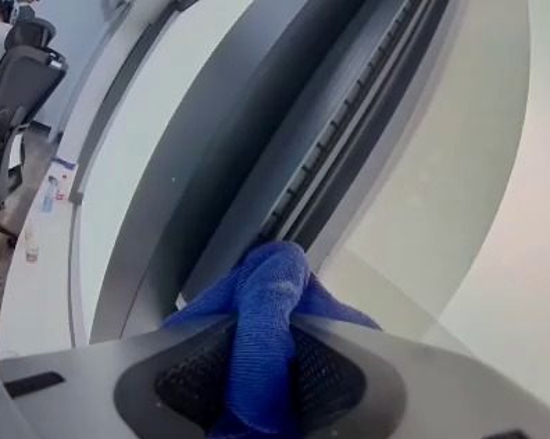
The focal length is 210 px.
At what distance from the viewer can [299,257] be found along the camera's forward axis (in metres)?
0.11

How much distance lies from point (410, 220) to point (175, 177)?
160mm

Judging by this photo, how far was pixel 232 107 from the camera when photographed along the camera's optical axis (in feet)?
0.33

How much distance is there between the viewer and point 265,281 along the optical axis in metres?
0.10

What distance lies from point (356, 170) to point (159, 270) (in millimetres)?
134

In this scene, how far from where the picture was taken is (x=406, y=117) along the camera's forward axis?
0.405 feet

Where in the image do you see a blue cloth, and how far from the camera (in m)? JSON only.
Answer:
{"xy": [267, 324], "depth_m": 0.088}

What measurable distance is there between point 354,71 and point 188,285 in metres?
0.16

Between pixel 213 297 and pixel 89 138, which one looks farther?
pixel 89 138

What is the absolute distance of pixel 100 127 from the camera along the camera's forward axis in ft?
3.98

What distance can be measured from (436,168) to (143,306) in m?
0.23

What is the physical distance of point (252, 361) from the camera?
8.0 cm

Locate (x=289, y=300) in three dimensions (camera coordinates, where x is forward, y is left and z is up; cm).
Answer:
(9.8, -0.7, -3.9)

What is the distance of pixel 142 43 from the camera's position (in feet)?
3.37

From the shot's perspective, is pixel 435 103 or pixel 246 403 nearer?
pixel 246 403

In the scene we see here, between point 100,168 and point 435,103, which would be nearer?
point 435,103

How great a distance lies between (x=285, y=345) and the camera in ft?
0.28

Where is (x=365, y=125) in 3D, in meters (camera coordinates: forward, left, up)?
(0.110, -0.052, 0.053)
